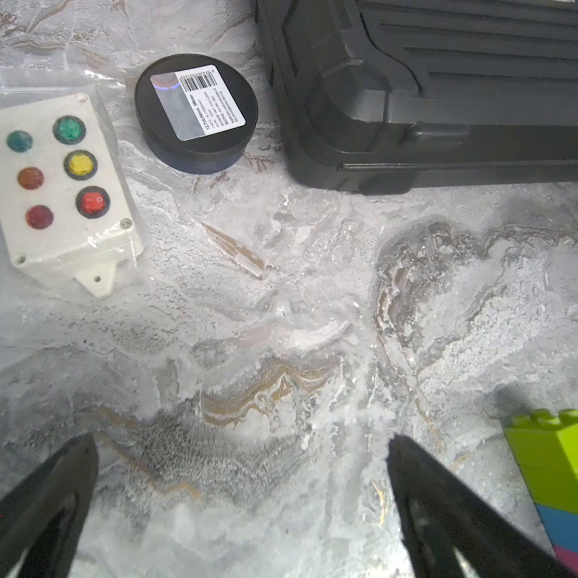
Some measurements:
**Question:** Under 4.9 in from my fingertips to the black round puck seen at (196, 101)?
**Answer:** No

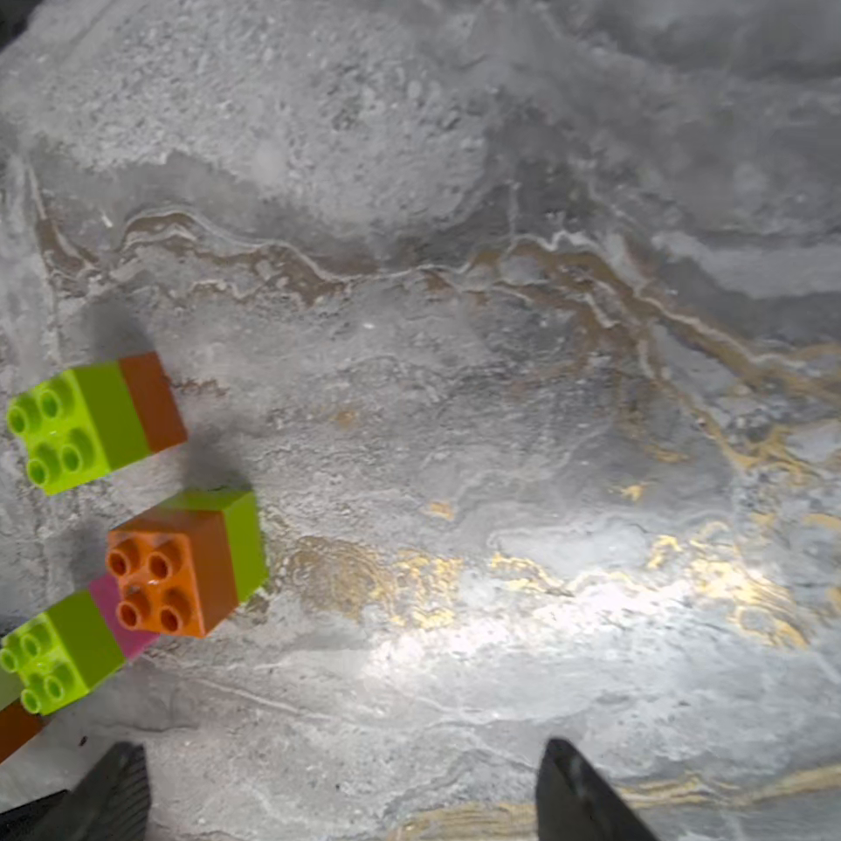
**Question:** Under 3 in from my fingertips to the orange brick seen at (169, 547)?
**Answer:** No

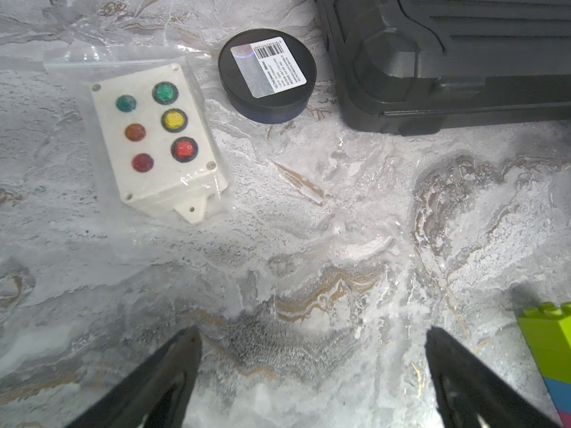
**Question:** Under 20 in from my fingertips to the black puck seen at (267, 63)?
**Answer:** Yes

